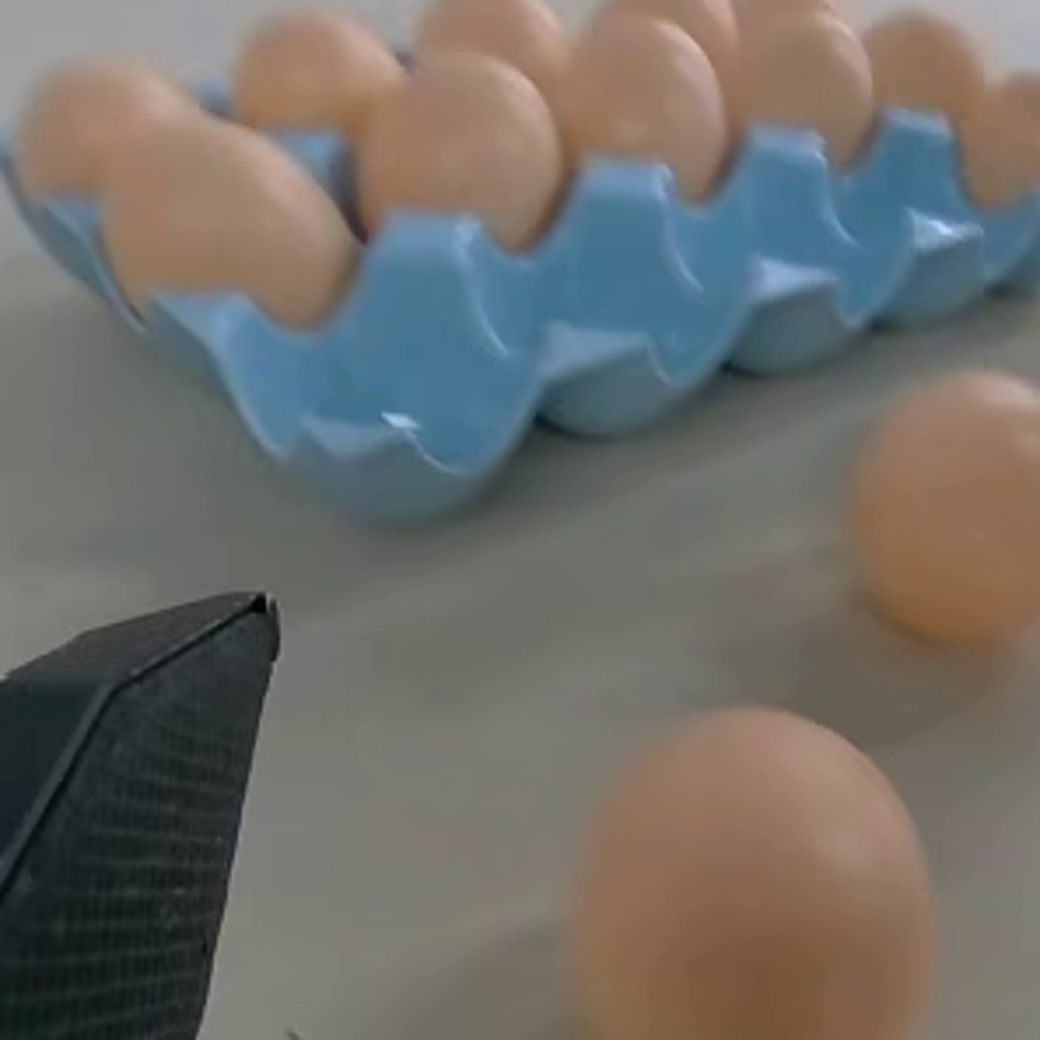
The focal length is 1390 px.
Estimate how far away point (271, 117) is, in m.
0.257
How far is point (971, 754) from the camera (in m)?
0.188
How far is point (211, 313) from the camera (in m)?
0.221
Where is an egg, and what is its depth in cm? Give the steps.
Pixel: (754, 922)
Edge pixels: (576, 893), (932, 969)
Span in pixels = √((932 − 576)² + (969 − 893)²) = 364 px
Real span ≈ 3.7 cm
Depth = focal length × real span / span in pixels = 1390 × 3.7 / 364 = 14.1 cm
